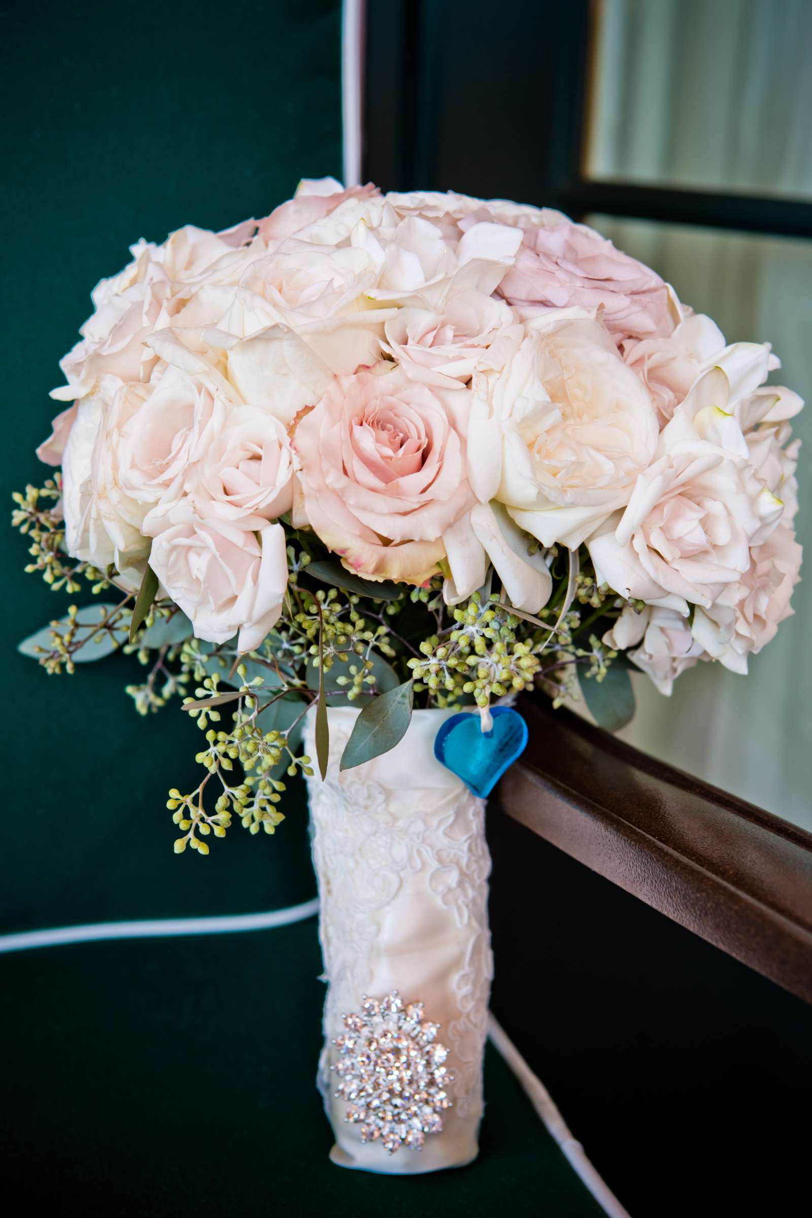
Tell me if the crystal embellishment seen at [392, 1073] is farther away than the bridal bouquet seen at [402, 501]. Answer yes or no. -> yes
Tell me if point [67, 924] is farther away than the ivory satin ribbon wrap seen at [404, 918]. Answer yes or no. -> yes
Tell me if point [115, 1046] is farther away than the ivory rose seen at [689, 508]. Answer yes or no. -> yes
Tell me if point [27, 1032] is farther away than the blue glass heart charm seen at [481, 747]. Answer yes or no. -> yes
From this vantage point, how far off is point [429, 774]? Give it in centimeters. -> The camera is 45.5 cm from point [429, 774].
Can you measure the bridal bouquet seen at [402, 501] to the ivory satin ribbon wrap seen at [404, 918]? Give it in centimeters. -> Somewhere around 17.0 cm.
